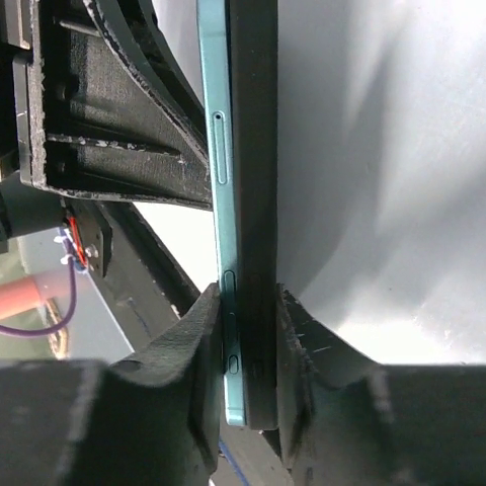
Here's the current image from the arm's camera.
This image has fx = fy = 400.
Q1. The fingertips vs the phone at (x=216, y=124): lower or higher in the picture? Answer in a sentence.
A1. In the picture, the fingertips appear lower than the phone at (x=216, y=124).

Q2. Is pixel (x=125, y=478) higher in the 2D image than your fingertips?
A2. No.

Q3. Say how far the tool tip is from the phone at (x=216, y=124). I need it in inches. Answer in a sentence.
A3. Measured from the fingertips, the phone at (x=216, y=124) is 2.6 inches away.

